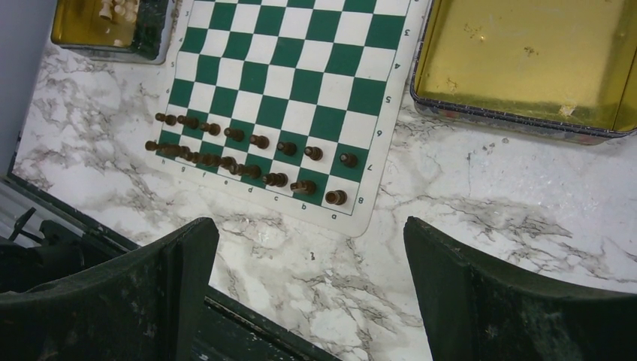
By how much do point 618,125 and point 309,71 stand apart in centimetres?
29.6

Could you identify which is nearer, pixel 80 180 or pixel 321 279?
pixel 321 279

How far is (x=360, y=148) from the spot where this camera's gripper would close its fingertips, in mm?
220

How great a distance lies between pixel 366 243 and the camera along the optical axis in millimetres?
351

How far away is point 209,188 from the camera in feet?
1.40

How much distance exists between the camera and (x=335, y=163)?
366mm

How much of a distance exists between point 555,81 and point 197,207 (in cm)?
42.1

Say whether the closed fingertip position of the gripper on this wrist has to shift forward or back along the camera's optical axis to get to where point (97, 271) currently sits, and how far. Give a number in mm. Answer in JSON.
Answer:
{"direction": "back", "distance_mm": 63}

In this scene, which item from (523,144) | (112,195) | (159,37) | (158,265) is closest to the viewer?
(158,265)

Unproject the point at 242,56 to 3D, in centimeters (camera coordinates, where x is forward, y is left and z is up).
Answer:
(41.4, 9.9, 16.1)

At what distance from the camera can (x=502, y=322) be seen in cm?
6.8

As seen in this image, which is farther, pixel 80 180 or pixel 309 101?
pixel 80 180

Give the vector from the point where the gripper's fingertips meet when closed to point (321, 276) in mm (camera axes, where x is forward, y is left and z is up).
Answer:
(218, -6, -87)

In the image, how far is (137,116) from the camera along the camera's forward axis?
0.48m

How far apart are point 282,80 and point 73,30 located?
1.191ft

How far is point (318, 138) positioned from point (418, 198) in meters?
0.13

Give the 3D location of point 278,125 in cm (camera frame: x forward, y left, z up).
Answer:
(39.4, 5.0, 6.8)

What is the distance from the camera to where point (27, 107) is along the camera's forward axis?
0.60m

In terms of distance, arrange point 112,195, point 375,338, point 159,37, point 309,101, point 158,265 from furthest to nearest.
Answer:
point 112,195
point 159,37
point 309,101
point 375,338
point 158,265

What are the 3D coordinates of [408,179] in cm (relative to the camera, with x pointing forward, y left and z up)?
(33.9, -9.1, 0.3)

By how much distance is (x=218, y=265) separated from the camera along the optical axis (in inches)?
16.40

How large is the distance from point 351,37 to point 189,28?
23.8cm

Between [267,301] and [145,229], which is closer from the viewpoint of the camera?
[267,301]

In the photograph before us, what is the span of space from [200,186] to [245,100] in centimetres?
12.8

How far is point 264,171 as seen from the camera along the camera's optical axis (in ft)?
1.30

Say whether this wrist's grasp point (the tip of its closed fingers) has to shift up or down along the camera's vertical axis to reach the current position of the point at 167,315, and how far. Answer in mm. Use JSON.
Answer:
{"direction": "down", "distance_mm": 23}

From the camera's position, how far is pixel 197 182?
0.43 metres
